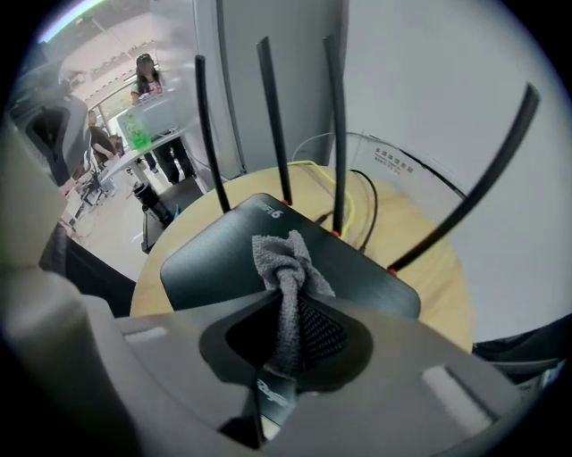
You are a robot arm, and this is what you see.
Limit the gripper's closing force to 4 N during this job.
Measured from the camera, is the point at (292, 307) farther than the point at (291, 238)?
No
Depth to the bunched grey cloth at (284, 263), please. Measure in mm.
From the lens, the bunched grey cloth at (284, 263) is about 109 mm away.
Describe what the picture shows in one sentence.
A gripper holds a bunched grey cloth over a black router with four antennas on a round wooden table, with people and a green bottle in the background.
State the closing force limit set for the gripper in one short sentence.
The gripper's closing force limit is 4 N.
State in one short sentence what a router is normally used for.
A router is used to connect devices to a network and the internet.
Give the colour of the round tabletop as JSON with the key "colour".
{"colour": "light yellow-brown"}
